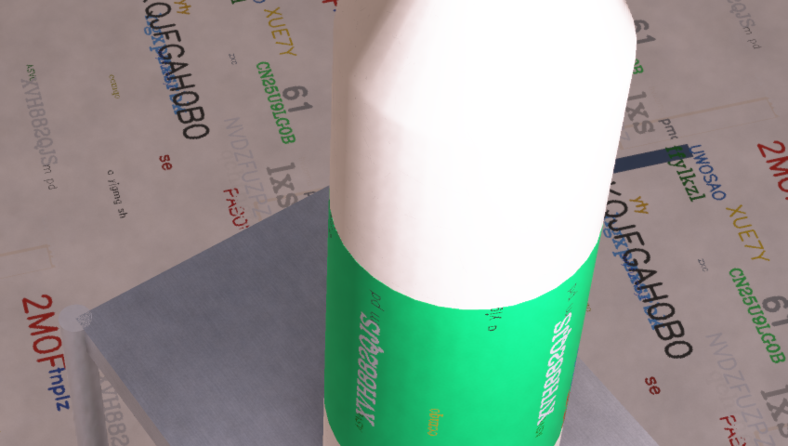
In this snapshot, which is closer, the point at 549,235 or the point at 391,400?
the point at 549,235

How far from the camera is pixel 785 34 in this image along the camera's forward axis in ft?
5.497

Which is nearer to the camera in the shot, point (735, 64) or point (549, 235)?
point (549, 235)

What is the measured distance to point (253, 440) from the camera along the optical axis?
0.780m

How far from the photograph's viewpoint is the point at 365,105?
58.2cm

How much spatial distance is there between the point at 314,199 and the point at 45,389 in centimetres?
63.3

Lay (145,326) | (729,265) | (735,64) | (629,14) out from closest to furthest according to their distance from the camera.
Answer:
(629,14) < (145,326) < (729,265) < (735,64)

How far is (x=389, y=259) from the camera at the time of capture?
625 mm

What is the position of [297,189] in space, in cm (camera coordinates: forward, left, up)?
(155.6, 7.3, 2.6)

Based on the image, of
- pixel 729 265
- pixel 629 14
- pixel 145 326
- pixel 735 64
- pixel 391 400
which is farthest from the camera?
pixel 735 64

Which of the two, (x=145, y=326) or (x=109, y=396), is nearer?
(x=145, y=326)

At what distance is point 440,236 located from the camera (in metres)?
0.605

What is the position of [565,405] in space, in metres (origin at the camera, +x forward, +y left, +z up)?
(0.724, -0.060, -0.064)

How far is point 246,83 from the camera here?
1.620 metres

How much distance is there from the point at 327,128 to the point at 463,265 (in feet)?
3.237

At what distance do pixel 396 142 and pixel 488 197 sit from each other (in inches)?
1.23

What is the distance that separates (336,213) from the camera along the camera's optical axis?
0.641 metres

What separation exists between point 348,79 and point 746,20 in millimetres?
1146

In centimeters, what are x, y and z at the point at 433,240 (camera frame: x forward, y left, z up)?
(60.7, -1.2, -0.5)

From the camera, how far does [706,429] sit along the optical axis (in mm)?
1439

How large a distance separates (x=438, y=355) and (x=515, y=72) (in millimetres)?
124

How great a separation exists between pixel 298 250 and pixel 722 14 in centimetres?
92.2

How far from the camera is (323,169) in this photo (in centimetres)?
156.9
